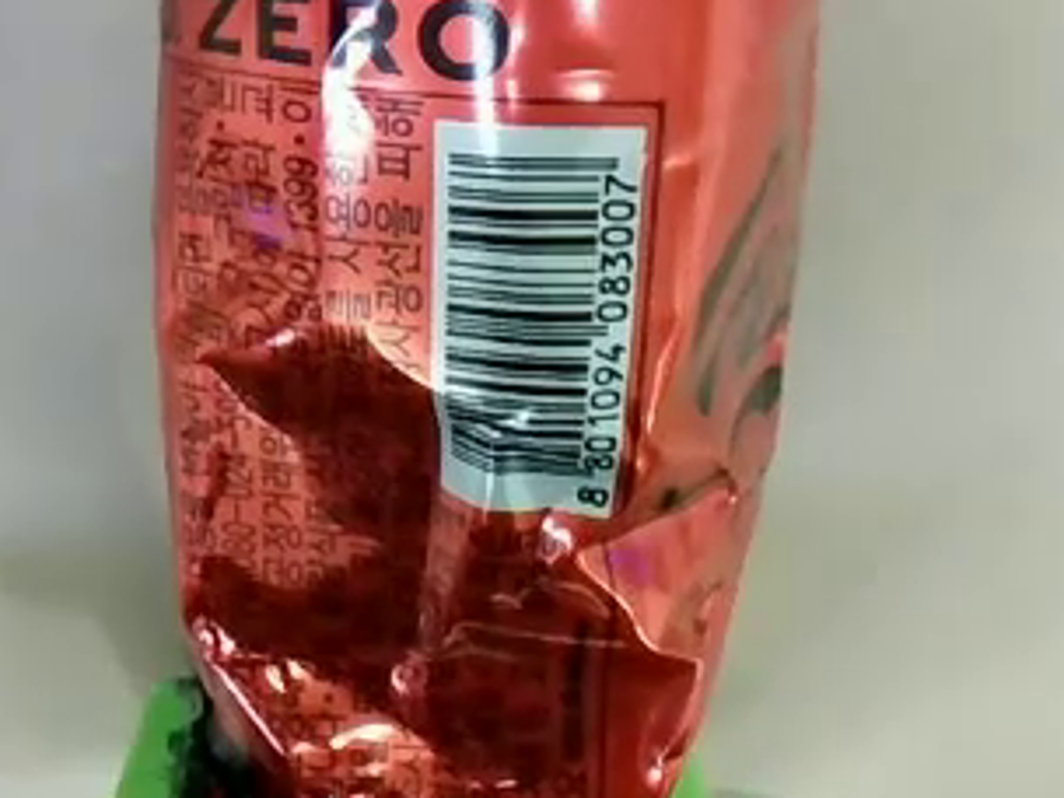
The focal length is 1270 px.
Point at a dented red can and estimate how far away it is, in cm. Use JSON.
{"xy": [477, 383], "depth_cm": 9.1}
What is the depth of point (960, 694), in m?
0.160
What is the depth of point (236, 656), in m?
0.109
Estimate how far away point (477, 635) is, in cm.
10.0
